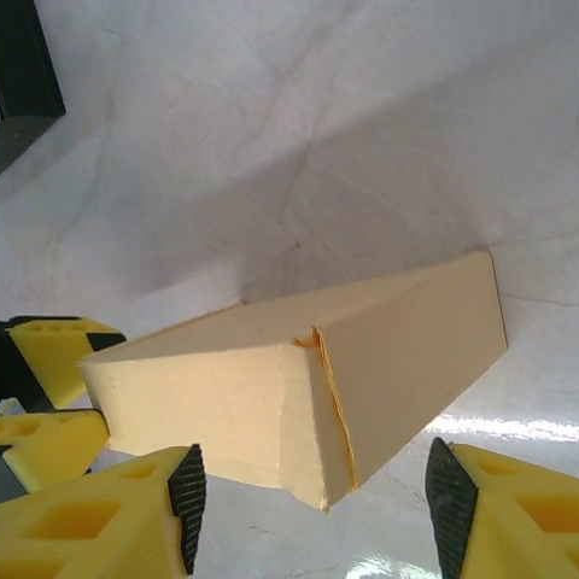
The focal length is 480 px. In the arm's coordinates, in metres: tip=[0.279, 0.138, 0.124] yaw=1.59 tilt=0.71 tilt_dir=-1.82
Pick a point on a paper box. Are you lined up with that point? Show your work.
Paper box: at (302, 391)
Spot straight below the gripper: (480, 339)
Offset right in the image ~ -0.014 m
Offset up in the image ~ 0.006 m (as if seen from straight overhead; perspective puts the point's pixel below the landing spot)
Image right, in the arm's axes = (cos(yaw), sin(yaw)) = (cos(1.59), sin(1.59)) = (-0.019, 1.000)
Image up, in the arm's axes = (-sin(yaw), cos(yaw)) = (-1.000, -0.019)
Move = offset right * image right + offset up * image up = -0.014 * (-0.019, 1.000) + 0.006 * (-1.000, -0.019) = (-0.006, -0.014) m
Goal = tip + move = (0.279, 0.138) + (-0.006, -0.014) = (0.273, 0.124) m
Length of the move = sqrt((-0.006)**2 + (-0.014)**2) = 0.015 m
Lined up (within 0.02 m)? 0.015 < 0.02, so yes
